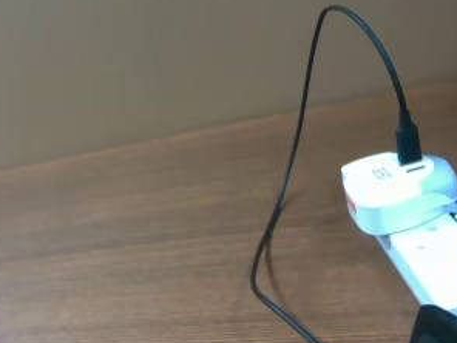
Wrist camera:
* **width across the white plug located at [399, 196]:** 7 cm
